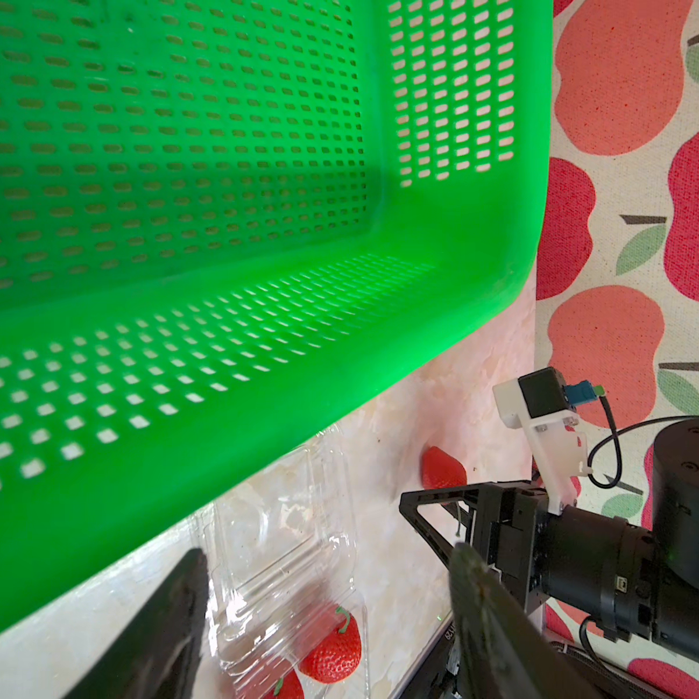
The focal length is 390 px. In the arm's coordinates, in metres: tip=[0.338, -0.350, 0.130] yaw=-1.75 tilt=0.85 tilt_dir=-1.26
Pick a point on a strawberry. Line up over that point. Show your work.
Strawberry: at (332, 661)
Where the gripper would land: (147, 446)
Error right in the image: about 0.091 m
Error up in the image: about -0.142 m
Image right, in the arm's axes = (cos(yaw), sin(yaw)) = (cos(-1.75), sin(-1.75)) = (-0.178, -0.984)
Image up, in the arm's axes = (-sin(yaw), cos(yaw)) = (0.984, -0.178)
Move = error right * image right + error up * image up = 0.091 * (-0.178, -0.984) + (-0.142) * (0.984, -0.178) = (-0.156, -0.064) m
New position = tip + move = (0.338, -0.350) + (-0.156, -0.064) = (0.182, -0.414) m
Distance to move = sqrt((-0.156)^2 + (-0.064)^2) = 0.169 m
Already lined up (within 0.02 m)? 0.169 >= 0.02, so no
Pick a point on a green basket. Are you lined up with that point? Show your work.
Green basket: at (138, 226)
Where the gripper would land: (147, 446)
Error right in the image: about -0.001 m
Error up in the image: about 0.088 m
Image right, in the arm's axes = (cos(yaw), sin(yaw)) = (cos(-1.75), sin(-1.75)) = (-0.178, -0.984)
Image up, in the arm's axes = (-sin(yaw), cos(yaw)) = (0.984, -0.178)
Move = error right * image right + error up * image up = -0.001 * (-0.178, -0.984) + 0.088 * (0.984, -0.178) = (0.087, -0.015) m
New position = tip + move = (0.338, -0.350) + (0.087, -0.015) = (0.425, -0.365) m
Distance to move = sqrt(0.087^2 + (-0.015)^2) = 0.088 m
Lined up (within 0.02 m)? 0.088 >= 0.02, so no
